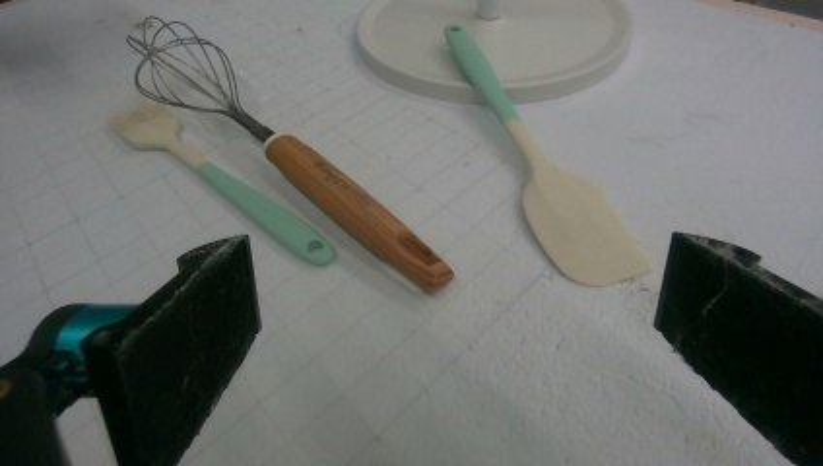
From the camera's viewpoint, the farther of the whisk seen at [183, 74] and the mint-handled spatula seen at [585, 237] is the whisk.
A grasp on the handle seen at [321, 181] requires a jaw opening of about 1.9 cm.
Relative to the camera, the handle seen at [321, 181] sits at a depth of 20.2 cm.
